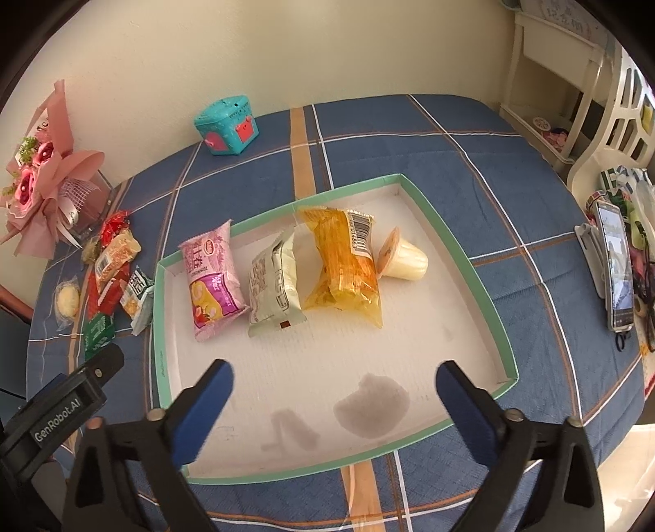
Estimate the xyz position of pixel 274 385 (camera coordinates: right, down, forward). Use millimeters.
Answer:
(-48, 81, 196)

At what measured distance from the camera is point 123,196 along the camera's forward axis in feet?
1.26

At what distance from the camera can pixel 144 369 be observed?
0.709 feet

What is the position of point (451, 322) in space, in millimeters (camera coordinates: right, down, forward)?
(103, 30, 200)

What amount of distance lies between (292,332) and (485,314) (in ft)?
0.54

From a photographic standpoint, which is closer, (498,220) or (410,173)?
(498,220)

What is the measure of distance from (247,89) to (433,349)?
0.51 m

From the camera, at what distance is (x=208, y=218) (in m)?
0.29

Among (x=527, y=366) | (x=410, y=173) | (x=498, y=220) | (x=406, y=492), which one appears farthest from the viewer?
(x=410, y=173)

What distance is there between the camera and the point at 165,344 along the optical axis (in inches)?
8.23

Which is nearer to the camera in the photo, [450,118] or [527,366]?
[527,366]

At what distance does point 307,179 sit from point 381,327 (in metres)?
0.20

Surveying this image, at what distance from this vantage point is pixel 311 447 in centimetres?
17.1

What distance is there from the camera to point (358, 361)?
0.20 meters

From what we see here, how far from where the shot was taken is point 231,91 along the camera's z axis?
1.111 feet

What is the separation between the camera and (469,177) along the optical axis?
270 mm

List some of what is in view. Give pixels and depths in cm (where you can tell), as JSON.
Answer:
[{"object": "phone", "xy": [616, 266]}, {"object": "pink packet", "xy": [209, 278], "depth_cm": 20.3}, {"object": "pale green packet", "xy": [274, 291], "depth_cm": 18.8}, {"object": "yellow bag", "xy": [344, 266], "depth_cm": 18.2}, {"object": "jelly cup", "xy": [403, 258], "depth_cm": 19.5}]

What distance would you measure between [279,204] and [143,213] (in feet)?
0.87
